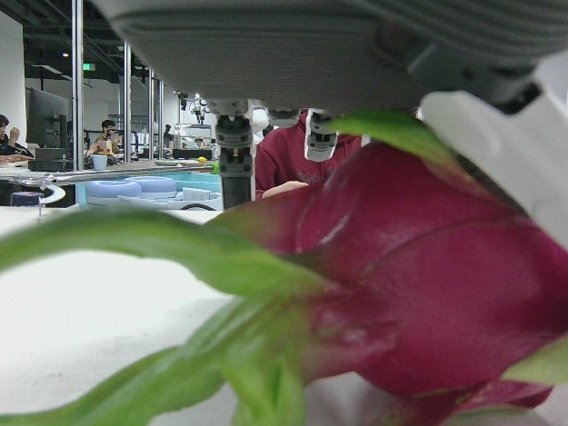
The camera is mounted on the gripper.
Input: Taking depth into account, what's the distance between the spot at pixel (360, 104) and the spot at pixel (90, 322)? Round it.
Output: 18 cm
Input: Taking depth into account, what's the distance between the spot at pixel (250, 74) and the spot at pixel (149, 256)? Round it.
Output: 5 cm
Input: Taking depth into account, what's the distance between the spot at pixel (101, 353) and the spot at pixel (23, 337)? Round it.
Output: 4 cm
